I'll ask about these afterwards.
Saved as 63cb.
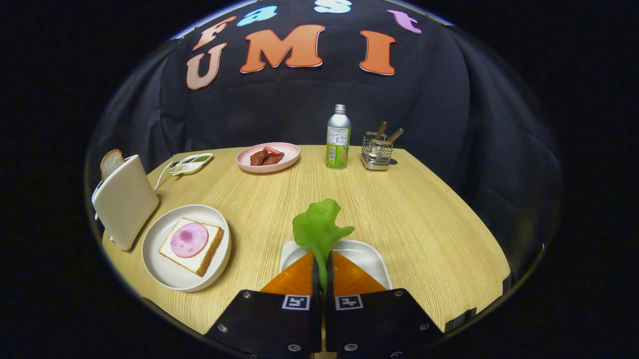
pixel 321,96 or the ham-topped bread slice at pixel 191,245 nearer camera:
ham-topped bread slice at pixel 191,245
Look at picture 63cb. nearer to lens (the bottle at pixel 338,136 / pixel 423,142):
bottle at pixel 338,136
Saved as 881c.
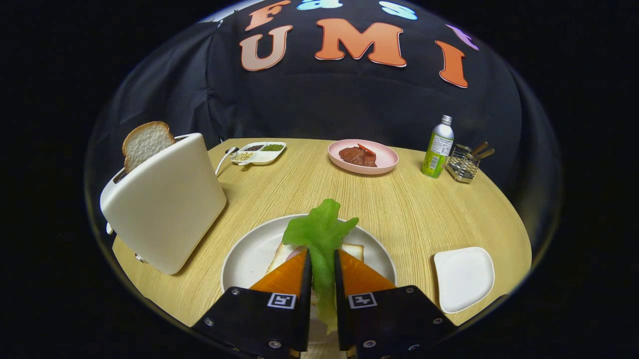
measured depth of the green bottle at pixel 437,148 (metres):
0.353
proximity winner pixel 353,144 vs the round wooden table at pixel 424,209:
round wooden table at pixel 424,209
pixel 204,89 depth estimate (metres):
0.607
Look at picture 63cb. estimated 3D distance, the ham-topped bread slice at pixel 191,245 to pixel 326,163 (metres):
0.431
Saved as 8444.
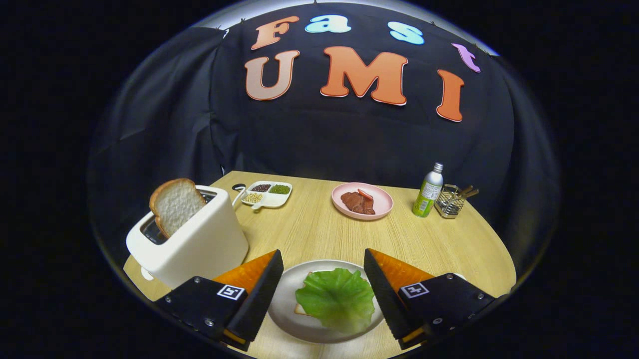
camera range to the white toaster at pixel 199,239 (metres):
0.162
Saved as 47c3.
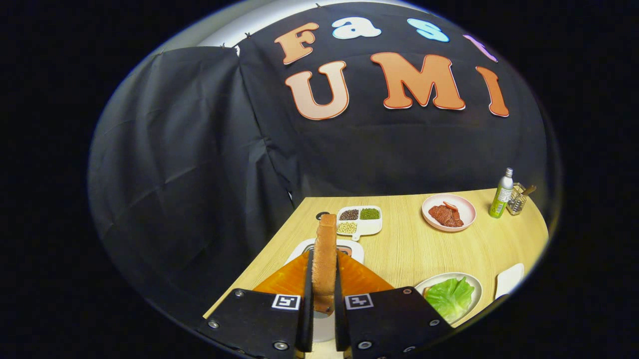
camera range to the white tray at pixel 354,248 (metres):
0.239
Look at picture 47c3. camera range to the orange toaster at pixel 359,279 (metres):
0.091
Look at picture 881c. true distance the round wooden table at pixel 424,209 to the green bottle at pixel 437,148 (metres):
0.208
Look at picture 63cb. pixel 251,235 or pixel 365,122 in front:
pixel 251,235
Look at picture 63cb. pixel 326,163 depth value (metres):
0.500
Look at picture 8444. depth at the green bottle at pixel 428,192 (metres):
0.435
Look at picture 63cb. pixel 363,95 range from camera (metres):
0.598
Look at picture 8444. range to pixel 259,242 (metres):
0.349
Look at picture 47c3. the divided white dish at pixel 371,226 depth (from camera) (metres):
0.495
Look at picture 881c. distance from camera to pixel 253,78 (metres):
0.613
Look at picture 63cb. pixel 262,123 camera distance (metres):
0.698
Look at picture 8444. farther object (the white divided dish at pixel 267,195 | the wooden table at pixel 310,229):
white divided dish
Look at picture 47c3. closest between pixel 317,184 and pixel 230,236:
pixel 230,236
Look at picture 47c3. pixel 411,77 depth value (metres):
0.447
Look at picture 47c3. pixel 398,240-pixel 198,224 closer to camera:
pixel 398,240
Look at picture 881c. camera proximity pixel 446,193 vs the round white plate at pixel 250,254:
round white plate at pixel 250,254
